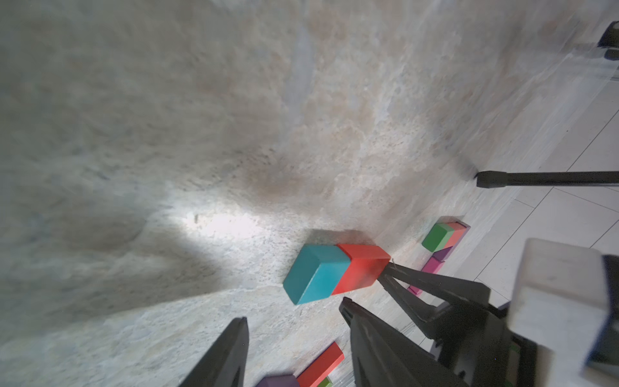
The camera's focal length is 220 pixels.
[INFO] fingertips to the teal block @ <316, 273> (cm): 2.6
